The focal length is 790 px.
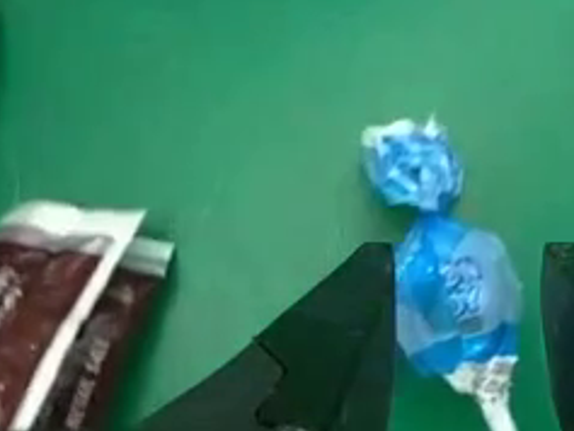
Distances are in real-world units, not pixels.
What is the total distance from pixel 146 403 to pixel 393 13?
8.0 centimetres

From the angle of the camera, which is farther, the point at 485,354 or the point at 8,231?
the point at 8,231

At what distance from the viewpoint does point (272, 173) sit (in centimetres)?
13.8

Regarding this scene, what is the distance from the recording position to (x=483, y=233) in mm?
120

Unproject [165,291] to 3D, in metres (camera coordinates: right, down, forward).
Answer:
(-0.020, 0.012, 0.136)

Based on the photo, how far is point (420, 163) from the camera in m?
0.126

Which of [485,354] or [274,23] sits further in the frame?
[274,23]

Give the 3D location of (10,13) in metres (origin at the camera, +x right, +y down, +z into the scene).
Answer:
(-0.051, -0.038, 0.149)

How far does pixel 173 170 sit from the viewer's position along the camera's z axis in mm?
140

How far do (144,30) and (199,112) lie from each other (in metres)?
0.020

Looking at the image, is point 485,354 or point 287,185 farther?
point 287,185

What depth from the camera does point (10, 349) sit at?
0.403 ft

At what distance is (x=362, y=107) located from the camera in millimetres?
138

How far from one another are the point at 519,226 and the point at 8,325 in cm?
8.3

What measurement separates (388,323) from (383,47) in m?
0.068

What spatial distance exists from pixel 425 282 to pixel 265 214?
3.3 centimetres

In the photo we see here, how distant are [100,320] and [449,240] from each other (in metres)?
0.055

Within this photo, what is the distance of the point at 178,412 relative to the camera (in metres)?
0.063

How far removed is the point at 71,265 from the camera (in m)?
0.128

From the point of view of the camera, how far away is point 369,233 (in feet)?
0.439

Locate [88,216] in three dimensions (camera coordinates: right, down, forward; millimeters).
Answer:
(-32, 0, 134)
